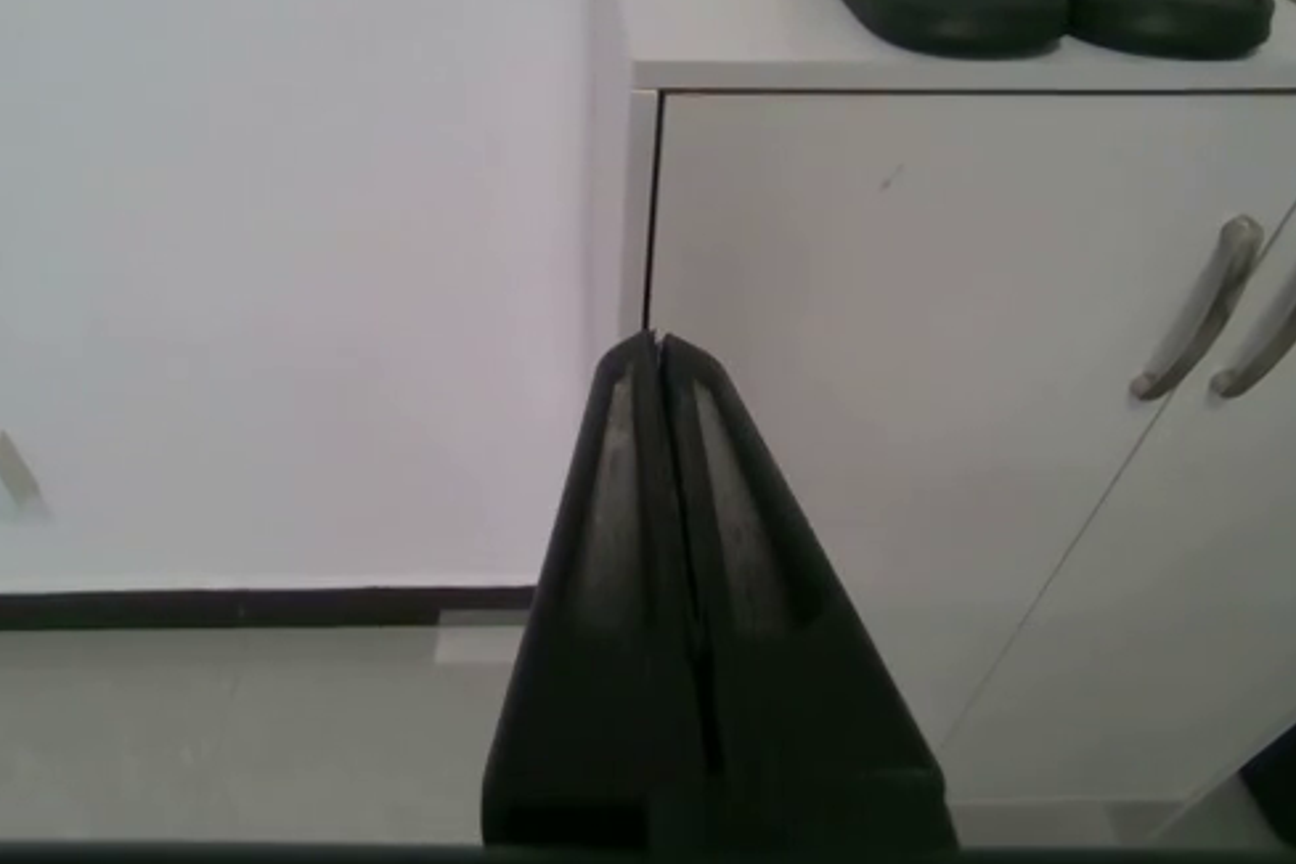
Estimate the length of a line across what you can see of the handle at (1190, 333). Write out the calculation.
Real size ≈ 7.6 cm
Opposite edges: (1153, 398), (1255, 224)
Size in the image = √((1255 − 1153)² + (398 − 224)²) = 202 px
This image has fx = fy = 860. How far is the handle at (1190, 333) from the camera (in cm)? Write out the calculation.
Depth = focal length × real size ÷ size in the image = 860 × 7.6 ÷ 202 = 32.4 cm
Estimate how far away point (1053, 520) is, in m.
0.41
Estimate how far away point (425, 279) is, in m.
0.59
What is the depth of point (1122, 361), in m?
0.34
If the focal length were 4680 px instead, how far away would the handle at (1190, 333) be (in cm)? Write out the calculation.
Depth = focal length × real size ÷ size in the image = 4680 × 7.6 ÷ 202 = 176.1 cm
